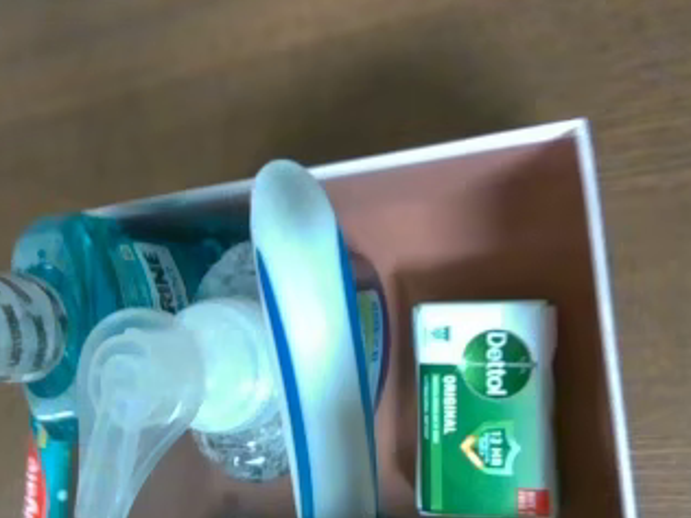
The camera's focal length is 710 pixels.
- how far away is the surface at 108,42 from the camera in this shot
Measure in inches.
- 15.3 inches
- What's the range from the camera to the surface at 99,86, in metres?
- 0.388 metres
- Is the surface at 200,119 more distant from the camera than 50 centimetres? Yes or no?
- No
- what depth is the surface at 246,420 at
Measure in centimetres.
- 21.1 centimetres
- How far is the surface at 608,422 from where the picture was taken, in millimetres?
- 291 millimetres
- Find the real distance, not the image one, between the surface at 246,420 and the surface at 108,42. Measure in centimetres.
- 26.3 centimetres
